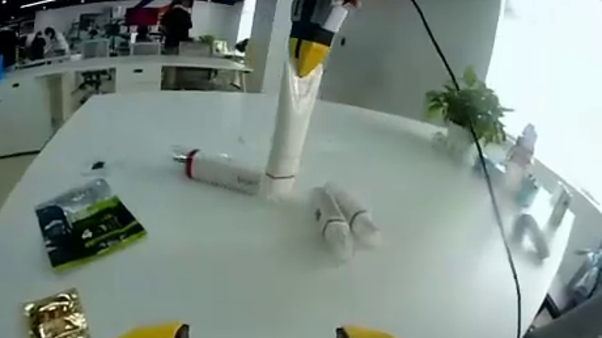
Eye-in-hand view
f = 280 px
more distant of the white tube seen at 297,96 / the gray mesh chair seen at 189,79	the gray mesh chair
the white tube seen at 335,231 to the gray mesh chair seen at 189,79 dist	3249 millimetres
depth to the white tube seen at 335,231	324 millimetres
